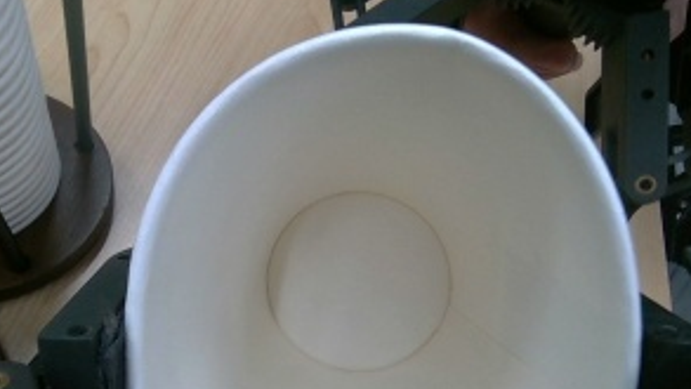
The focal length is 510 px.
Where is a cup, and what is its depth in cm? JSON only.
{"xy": [380, 295], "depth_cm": 13.1}
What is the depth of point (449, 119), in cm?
8.3
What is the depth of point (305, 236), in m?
0.13
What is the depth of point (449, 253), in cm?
12.1
